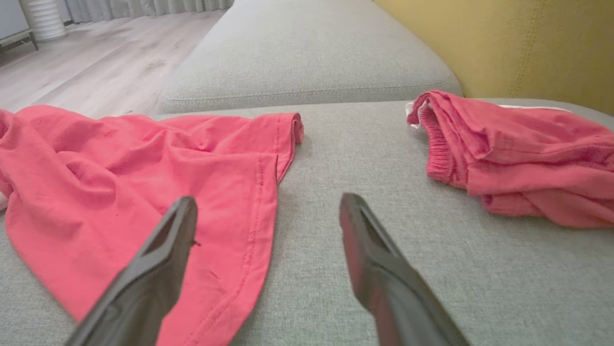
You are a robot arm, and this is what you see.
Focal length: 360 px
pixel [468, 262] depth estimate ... 9 in
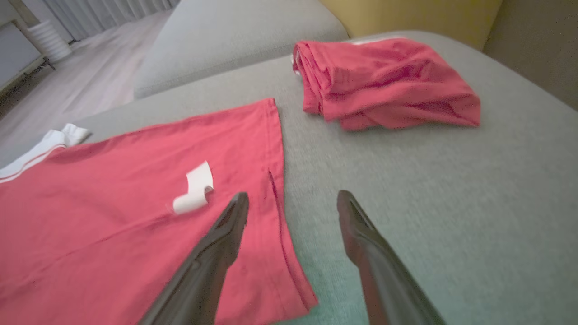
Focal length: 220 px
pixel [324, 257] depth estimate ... 6 in
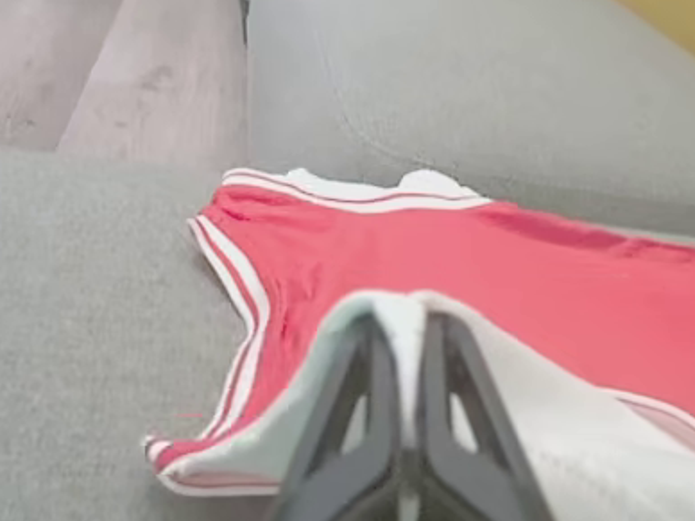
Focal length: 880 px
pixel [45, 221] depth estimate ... 15 in
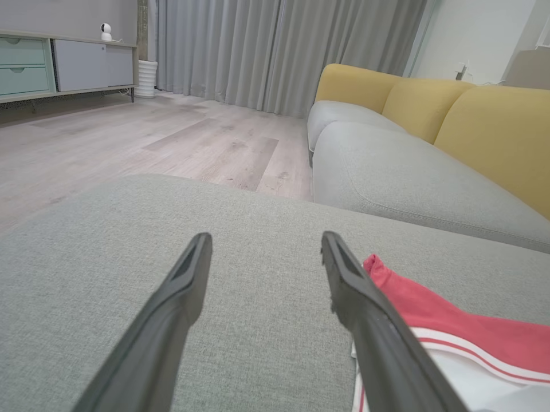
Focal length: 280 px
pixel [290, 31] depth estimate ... 129 in
